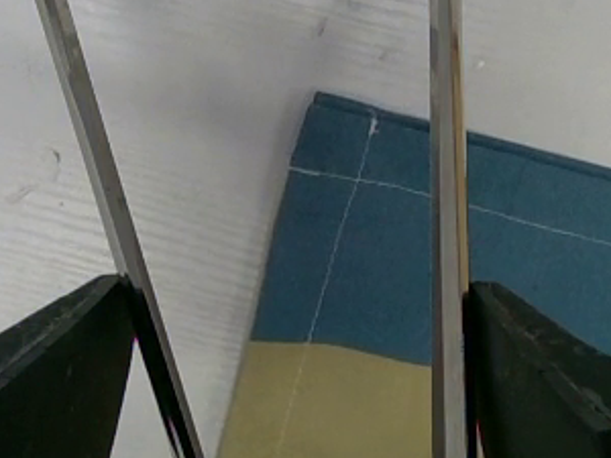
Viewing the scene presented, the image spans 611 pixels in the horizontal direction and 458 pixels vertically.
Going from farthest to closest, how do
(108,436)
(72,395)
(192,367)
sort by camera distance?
(192,367)
(108,436)
(72,395)

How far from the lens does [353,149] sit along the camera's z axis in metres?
0.248

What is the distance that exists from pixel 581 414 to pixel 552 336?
0.094 ft

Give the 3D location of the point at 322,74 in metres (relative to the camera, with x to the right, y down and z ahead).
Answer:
(0.005, -0.048, 0.243)

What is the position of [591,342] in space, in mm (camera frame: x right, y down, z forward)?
(101, 40, 277)

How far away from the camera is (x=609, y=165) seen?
0.260 meters

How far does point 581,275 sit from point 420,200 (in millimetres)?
64

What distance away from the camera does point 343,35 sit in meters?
0.240

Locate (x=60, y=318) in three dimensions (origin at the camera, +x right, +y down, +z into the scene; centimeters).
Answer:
(-3.7, 1.3, 12.0)

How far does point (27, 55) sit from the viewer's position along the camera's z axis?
234mm

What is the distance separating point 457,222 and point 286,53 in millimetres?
77

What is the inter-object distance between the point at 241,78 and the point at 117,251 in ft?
0.216

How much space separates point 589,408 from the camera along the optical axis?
8.5cm

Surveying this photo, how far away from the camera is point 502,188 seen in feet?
0.843

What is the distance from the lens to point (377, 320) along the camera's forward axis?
267 millimetres

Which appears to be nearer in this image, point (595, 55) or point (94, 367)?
point (94, 367)

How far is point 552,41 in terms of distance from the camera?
24.6 cm

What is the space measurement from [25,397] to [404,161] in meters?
0.170

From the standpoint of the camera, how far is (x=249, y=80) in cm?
24.2

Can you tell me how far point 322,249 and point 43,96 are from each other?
9.7 centimetres

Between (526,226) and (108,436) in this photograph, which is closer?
(108,436)

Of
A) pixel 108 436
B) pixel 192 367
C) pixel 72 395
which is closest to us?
pixel 72 395
